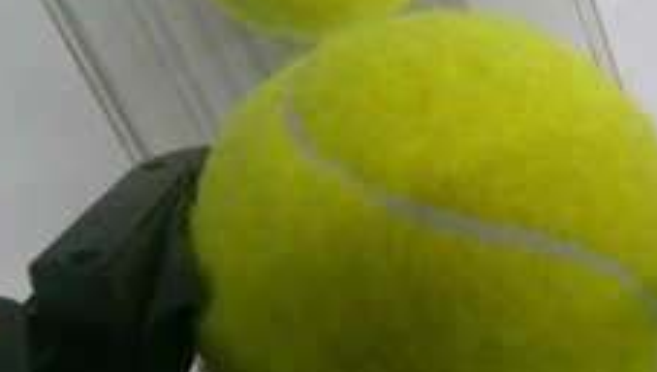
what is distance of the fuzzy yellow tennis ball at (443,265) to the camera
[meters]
0.054 meters
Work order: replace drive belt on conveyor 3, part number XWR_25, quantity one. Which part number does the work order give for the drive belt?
The work order gives part number XWR_25.
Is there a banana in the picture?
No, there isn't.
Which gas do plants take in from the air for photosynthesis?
Plants take in carbon dioxide for photosynthesis.
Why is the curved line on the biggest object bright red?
The curved line isn't red; it is a pale grey or whitish color.
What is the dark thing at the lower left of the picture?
It looks like a dark gripper finger, probably part of the gripper holding the camera.
